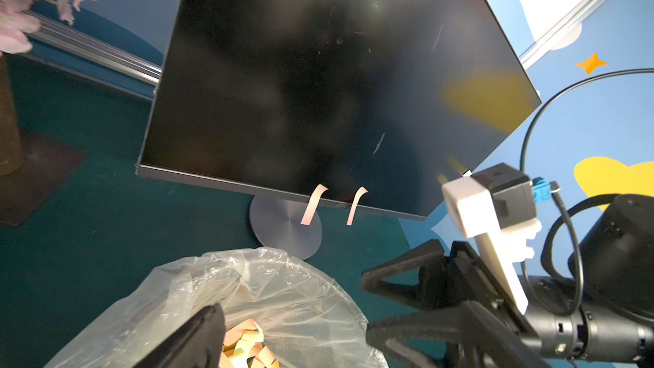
**Question:** If the gripper were to line up with the pink sticky note at x=319, y=189, would it shift left or right?
**Answer:** left

**Question:** What up/down adjustment of the end effector, in its own frame, centers it on the monitor at x=344, y=75?
**Answer:** up: 5.0 cm

**Question:** From the camera, how far is the pink sticky note at x=319, y=189?
**Answer:** 40.6 cm

**Question:** Would a 10 cm advance of the TCP along its approach vector fall short of the monitor at x=344, y=75?
**Answer:** yes

